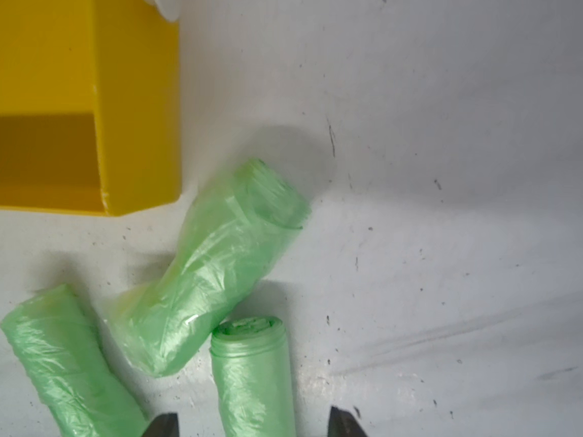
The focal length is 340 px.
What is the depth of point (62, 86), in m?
0.190
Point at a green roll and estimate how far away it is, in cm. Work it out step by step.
Location: (248, 344)
Edge pixels: (225, 435), (295, 427)
Apparent span = sqrt((295 - 225)^2 + (435 - 427)^2) = 70 px
Actual span: about 3.4 cm
Depth = focal length * actual span / apparent span = 340 * 3.4 / 70 = 16.5 cm
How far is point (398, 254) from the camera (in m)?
0.168
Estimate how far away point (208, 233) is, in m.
0.153
